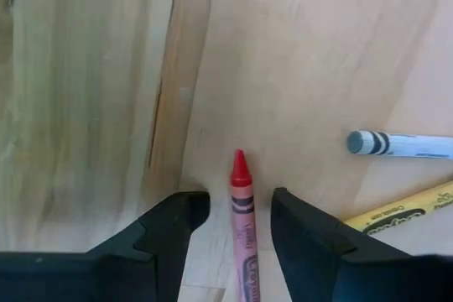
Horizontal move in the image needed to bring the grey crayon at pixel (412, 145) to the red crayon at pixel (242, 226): left.
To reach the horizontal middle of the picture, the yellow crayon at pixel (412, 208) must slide left.
